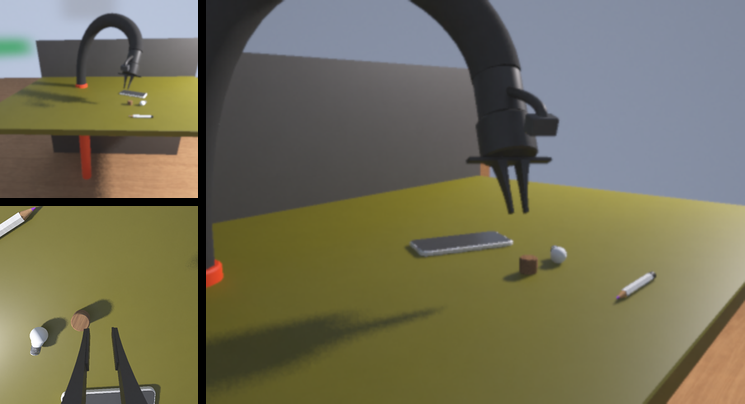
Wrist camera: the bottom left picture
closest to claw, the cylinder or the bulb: cylinder
